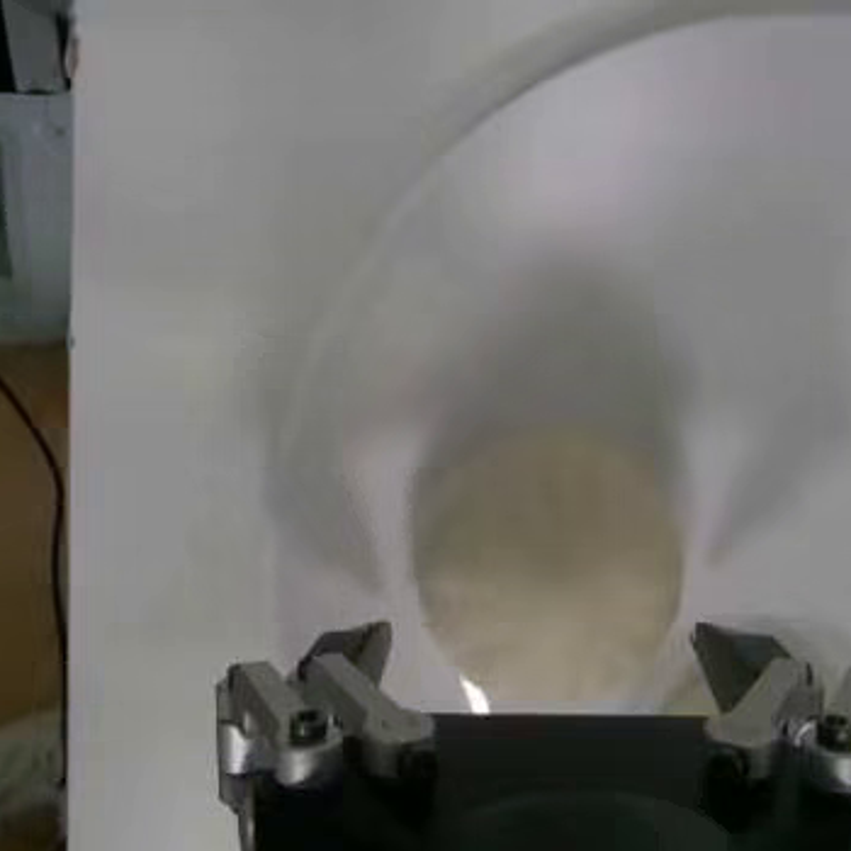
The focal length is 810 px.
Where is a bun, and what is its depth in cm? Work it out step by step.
Location: (548, 565)
Edges: (414, 564), (682, 564)
Apparent size = 682 − 414 = 268 px
Physical size ≈ 8.4 cm
Depth = focal length × physical size / apparent size = 810 × 8.4 / 268 = 25.4 cm
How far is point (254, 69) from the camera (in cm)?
25.3
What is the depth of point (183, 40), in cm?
25.2
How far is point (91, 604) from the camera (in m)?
0.254
